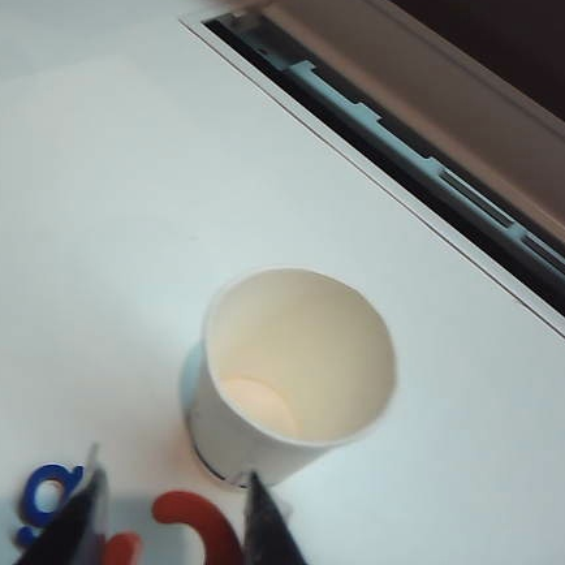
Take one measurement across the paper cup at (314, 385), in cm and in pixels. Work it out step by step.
True size: about 6.7 cm
Opposite edges: (202, 364), (387, 399)
Apparent size = sqrt((387 - 202)^2 + (399 - 364)^2) = 188 px
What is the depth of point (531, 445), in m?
0.31
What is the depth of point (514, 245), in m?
0.41
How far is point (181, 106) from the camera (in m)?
0.41
